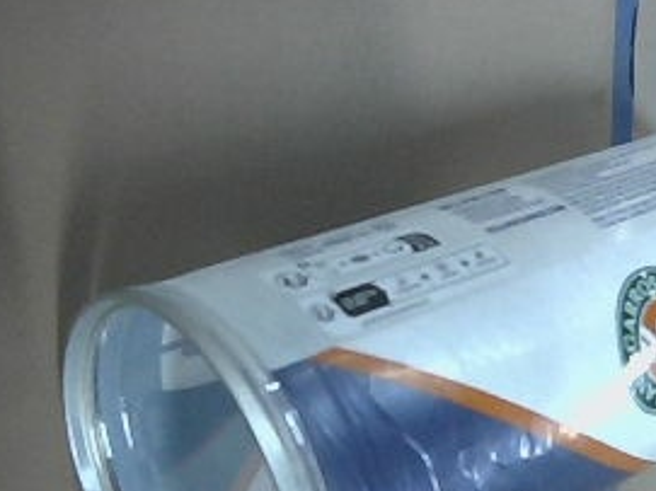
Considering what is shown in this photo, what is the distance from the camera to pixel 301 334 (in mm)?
183

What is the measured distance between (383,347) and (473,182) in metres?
0.10

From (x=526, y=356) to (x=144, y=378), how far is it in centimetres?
7.1

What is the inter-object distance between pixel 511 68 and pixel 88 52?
0.12 meters

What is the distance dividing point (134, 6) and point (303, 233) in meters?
0.06

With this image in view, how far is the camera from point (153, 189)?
226 millimetres

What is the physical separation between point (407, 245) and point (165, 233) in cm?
5.1

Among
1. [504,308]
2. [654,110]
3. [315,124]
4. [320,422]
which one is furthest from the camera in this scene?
[654,110]

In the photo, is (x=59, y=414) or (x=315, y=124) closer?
(x=59, y=414)

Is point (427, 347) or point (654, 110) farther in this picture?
point (654, 110)

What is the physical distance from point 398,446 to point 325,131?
9.1 centimetres

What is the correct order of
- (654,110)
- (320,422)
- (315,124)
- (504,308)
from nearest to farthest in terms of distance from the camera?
(320,422) → (504,308) → (315,124) → (654,110)

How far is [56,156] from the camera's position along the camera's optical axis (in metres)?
0.21

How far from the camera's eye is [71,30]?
20.9 cm

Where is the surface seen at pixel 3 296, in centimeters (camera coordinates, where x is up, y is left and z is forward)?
(-0.9, 5.8, 21.0)

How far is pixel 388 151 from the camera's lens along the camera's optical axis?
0.26m

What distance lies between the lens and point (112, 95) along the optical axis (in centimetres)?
21.6

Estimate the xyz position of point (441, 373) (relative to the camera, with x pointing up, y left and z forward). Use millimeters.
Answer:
(-22, -19, 190)

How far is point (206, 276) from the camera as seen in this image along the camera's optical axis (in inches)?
7.69

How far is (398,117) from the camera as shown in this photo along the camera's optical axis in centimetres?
26.3

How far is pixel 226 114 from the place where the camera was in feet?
0.76

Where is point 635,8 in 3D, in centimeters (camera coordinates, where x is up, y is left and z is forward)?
(6.5, -8.4, 31.0)

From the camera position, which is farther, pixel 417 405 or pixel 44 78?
pixel 44 78
